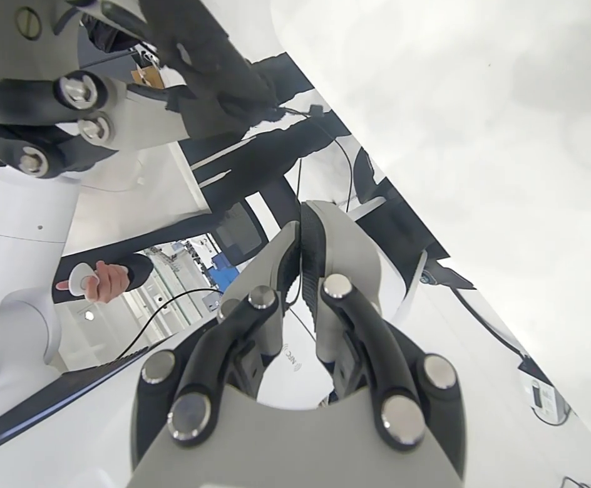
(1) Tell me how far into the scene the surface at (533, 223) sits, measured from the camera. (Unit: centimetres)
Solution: roughly 27.3 centimetres
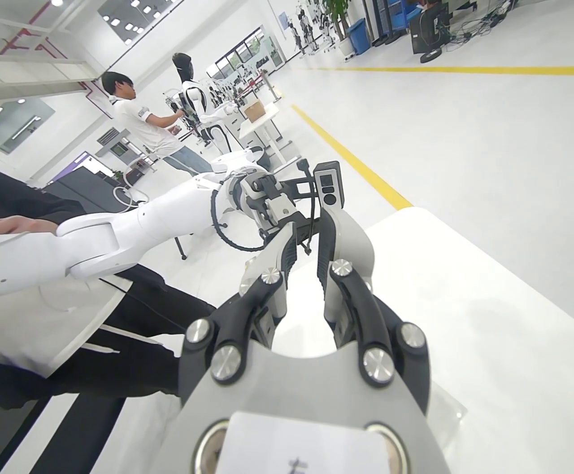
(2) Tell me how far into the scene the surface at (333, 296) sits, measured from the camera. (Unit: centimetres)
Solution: roughly 8.4 centimetres
